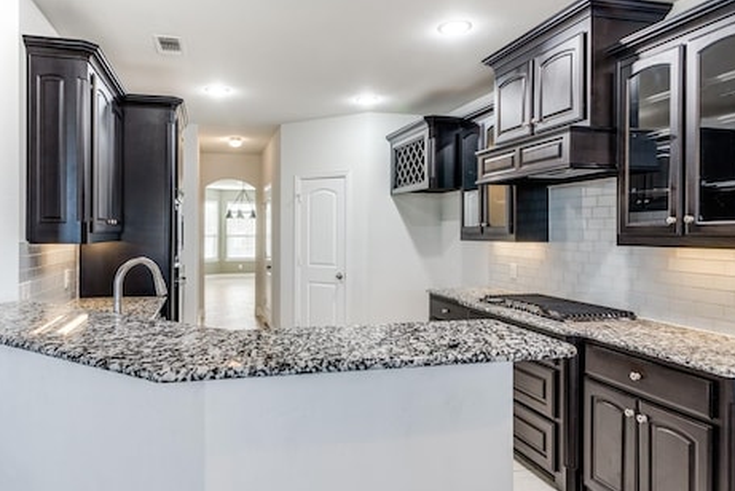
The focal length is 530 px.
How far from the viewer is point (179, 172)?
4042 millimetres

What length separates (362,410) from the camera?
5.17 feet

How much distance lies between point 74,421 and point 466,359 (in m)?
1.29

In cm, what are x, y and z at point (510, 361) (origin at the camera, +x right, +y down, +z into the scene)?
(42, 34, 161)

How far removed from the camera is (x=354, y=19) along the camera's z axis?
9.80ft

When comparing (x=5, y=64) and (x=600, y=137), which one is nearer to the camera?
(x=5, y=64)

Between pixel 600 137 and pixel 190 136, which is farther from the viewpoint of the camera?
pixel 190 136

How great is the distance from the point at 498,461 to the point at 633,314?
69.4 inches

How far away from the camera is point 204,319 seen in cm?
769

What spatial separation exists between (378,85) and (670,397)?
3124 mm

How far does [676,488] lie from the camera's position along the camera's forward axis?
2.28m

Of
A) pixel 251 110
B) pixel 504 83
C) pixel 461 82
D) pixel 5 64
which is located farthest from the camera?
pixel 251 110

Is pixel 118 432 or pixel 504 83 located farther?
pixel 504 83

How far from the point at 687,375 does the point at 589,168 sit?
3.45 feet

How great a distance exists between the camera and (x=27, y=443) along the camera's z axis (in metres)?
1.85

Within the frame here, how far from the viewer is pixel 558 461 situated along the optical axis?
294 centimetres

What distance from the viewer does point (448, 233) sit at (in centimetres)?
553

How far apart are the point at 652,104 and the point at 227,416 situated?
90.7 inches

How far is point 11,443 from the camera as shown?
191cm

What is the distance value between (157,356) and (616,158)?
7.70 feet

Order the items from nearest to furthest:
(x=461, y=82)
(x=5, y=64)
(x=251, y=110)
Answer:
1. (x=5, y=64)
2. (x=461, y=82)
3. (x=251, y=110)

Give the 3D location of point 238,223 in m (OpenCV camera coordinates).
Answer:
(-3.69, -0.62, 14.70)

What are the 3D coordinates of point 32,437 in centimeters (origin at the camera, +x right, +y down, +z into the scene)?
(-121, 69, 183)
